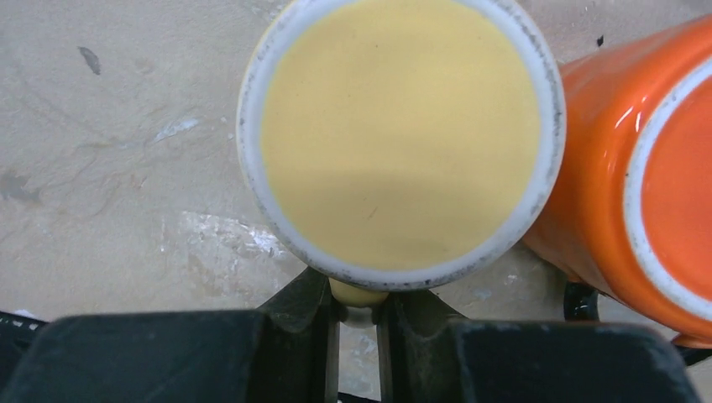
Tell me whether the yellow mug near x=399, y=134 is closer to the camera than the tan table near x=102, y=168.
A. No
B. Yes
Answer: B
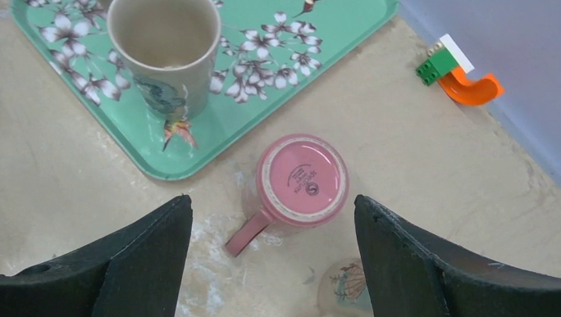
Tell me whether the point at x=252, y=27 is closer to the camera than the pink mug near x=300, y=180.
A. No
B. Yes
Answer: A
